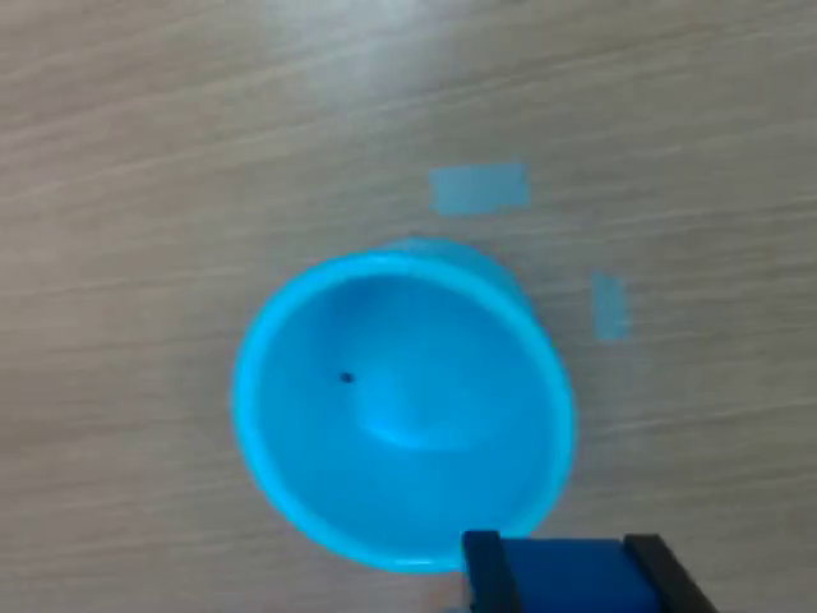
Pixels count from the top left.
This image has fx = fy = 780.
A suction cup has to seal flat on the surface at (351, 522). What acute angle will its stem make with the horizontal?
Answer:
3°
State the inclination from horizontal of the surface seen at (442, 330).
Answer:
2°
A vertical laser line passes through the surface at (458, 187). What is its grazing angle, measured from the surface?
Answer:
90°
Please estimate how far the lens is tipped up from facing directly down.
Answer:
18°
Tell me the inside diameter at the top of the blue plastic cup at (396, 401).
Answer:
0.09 metres
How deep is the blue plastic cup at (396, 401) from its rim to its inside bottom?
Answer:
0.07 metres
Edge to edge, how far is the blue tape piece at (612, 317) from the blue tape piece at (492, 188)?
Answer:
0.03 metres
